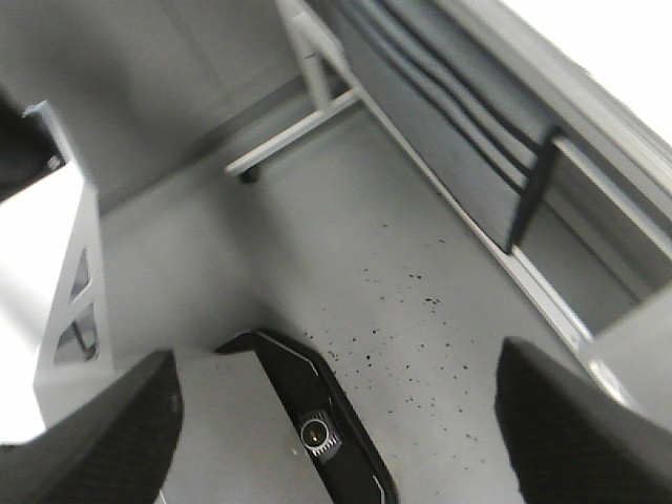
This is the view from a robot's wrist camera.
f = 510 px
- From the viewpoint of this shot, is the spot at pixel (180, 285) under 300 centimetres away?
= yes
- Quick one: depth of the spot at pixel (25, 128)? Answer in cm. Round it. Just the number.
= 45
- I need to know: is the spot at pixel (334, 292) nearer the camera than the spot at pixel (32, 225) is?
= no
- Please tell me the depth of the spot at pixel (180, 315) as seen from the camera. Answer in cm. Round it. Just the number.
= 119
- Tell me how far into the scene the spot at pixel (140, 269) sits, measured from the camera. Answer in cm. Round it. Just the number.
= 125
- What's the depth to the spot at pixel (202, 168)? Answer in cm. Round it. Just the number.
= 132
